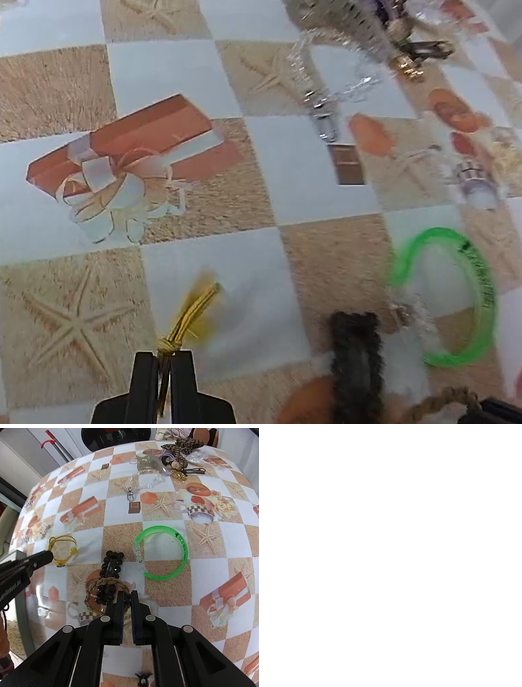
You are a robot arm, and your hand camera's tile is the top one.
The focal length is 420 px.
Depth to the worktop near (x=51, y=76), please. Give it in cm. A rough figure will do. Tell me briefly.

From the lens, the worktop near (x=51, y=76) is about 20 cm away.

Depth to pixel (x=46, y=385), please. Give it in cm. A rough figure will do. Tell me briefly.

From the lens, pixel (x=46, y=385) is about 14 cm away.

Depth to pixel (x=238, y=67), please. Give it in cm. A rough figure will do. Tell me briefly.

From the lens, pixel (x=238, y=67) is about 24 cm away.

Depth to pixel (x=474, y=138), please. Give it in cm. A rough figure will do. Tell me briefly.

From the lens, pixel (x=474, y=138) is about 29 cm away.

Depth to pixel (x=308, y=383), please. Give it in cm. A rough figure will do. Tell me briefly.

From the lens, pixel (x=308, y=383) is about 18 cm away.

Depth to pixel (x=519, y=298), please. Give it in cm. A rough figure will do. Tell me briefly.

From the lens, pixel (x=519, y=298) is about 25 cm away.

